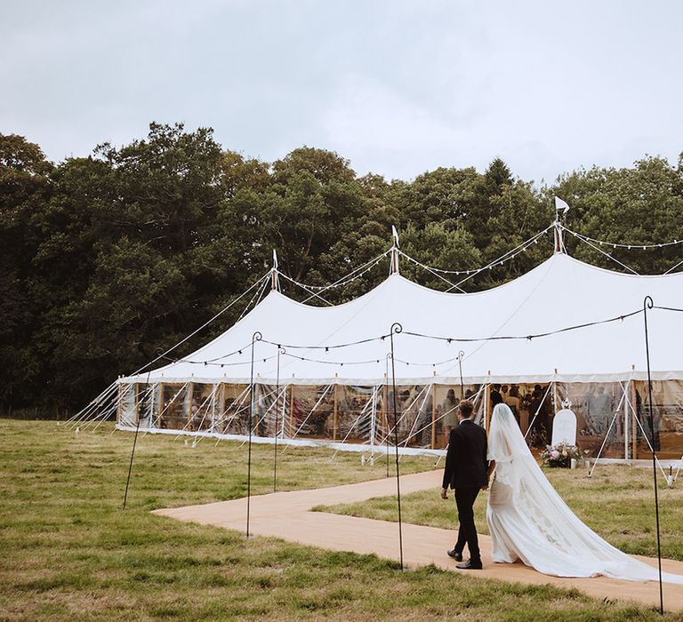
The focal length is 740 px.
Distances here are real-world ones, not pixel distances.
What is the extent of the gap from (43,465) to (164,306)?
18588mm

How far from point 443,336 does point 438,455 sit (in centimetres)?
326

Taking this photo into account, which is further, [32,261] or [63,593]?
[32,261]

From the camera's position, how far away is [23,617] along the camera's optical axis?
4.63 meters

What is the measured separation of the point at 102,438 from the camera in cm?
1902

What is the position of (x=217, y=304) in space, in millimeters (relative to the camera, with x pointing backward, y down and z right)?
(-31453, -283, -5258)

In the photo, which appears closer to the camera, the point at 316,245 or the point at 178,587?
the point at 178,587

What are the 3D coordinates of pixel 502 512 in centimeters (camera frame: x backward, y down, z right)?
(-611, 166, 132)

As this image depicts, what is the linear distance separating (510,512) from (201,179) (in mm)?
28325

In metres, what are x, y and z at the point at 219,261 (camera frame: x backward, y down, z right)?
(-32.44, -2.16, -5.34)

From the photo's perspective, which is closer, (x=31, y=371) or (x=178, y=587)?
(x=178, y=587)

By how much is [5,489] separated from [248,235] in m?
23.5

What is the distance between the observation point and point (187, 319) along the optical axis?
33094mm

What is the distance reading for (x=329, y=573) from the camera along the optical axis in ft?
18.7

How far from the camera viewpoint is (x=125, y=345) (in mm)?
29406

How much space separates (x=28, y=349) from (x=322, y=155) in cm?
1672

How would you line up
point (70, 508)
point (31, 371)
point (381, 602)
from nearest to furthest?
point (381, 602), point (70, 508), point (31, 371)

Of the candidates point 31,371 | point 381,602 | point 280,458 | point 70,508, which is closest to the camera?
point 381,602

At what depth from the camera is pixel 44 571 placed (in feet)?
18.7

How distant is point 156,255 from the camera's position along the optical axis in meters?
31.0

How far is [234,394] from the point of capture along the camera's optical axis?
20.0 meters

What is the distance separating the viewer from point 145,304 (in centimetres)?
3000

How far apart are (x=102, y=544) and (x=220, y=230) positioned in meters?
27.4
